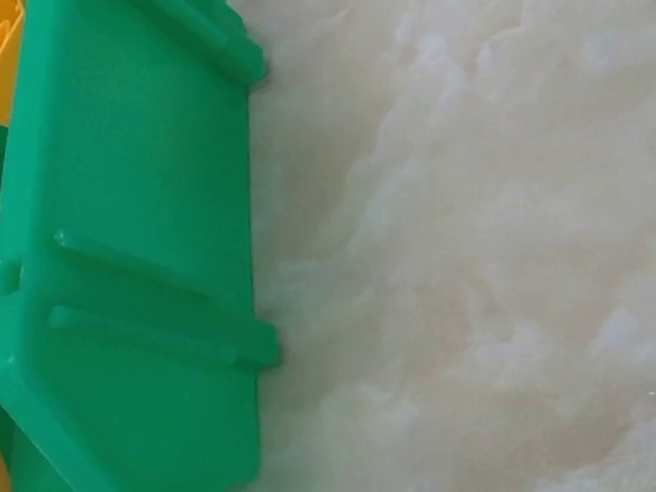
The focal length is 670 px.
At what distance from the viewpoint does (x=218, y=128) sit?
191 millimetres

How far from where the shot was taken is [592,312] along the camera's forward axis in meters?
0.136

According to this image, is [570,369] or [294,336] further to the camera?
[294,336]

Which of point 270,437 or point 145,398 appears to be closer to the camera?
point 145,398

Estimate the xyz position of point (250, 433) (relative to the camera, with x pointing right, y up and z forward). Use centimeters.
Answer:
(-1.9, -4.7, 16.7)

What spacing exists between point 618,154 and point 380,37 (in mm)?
78

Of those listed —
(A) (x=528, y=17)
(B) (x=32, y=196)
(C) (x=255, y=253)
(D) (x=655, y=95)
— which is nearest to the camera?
(B) (x=32, y=196)

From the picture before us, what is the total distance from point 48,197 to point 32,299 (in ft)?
0.066

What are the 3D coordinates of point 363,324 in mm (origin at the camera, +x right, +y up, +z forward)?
(9, -19, 166)

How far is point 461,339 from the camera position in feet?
0.492

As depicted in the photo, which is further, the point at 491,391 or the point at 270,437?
the point at 270,437

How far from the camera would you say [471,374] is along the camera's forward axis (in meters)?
0.147

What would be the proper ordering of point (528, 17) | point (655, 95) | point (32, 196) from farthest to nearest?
point (528, 17) > point (655, 95) > point (32, 196)

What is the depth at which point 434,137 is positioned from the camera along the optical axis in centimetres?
16.9

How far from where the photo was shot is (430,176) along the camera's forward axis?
0.167 meters

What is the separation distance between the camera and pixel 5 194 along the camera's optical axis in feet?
0.406

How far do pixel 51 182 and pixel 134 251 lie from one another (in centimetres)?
2.5

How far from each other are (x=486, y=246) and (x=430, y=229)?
15 millimetres

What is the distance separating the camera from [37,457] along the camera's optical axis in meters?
0.213

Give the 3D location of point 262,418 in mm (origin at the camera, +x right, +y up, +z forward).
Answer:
(-17, -45, 174)

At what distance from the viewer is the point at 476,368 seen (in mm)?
146

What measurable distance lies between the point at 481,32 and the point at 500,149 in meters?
0.034

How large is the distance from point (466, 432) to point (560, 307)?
3.4 centimetres
